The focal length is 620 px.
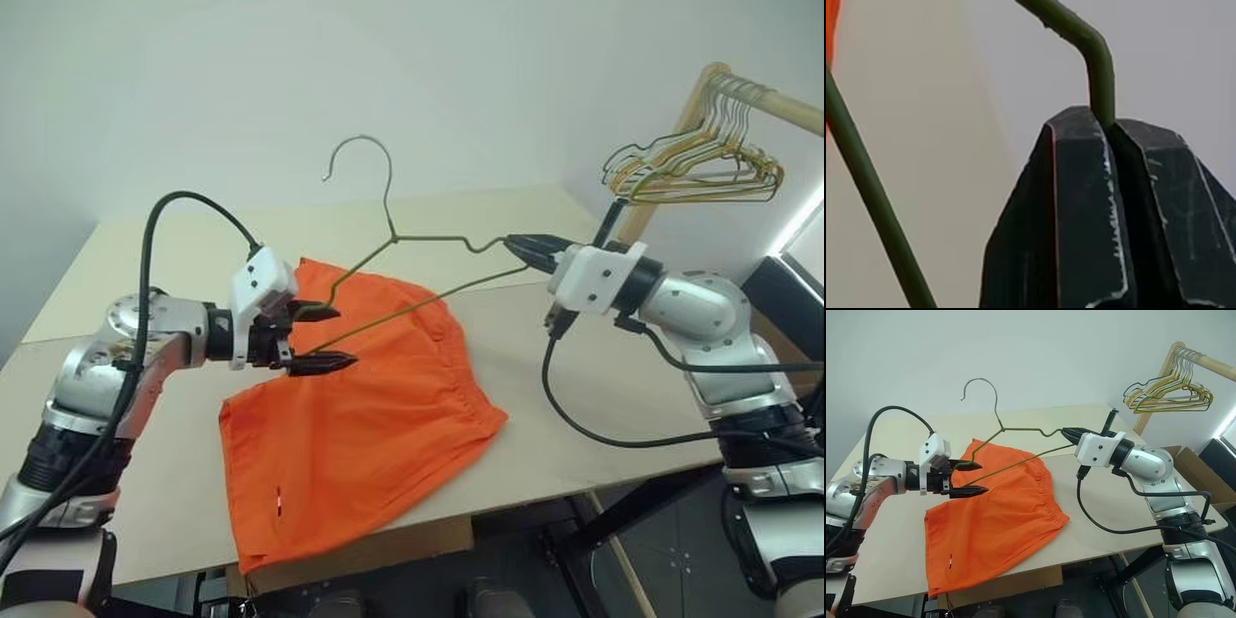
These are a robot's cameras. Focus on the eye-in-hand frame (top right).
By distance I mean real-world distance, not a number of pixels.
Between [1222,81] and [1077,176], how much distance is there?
477mm

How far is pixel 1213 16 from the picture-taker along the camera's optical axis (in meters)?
0.522

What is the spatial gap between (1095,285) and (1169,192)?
0.016m

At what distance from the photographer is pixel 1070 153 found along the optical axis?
75 mm

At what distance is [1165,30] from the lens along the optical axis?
52.8 centimetres

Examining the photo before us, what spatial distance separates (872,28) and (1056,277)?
0.399m

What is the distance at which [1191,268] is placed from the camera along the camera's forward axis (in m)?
0.062

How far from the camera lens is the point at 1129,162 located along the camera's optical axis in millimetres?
77

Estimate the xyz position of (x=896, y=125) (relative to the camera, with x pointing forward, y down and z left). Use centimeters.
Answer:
(41.6, -2.0, 8.9)

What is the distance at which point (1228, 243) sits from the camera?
0.066 meters

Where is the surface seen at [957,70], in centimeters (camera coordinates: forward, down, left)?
(48.5, -6.6, 5.7)

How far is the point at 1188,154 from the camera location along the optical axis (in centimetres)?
7.8

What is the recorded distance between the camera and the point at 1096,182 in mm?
70

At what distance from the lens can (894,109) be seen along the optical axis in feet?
1.380

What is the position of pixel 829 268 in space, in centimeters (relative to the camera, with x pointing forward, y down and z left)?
(31.3, 5.5, 9.8)
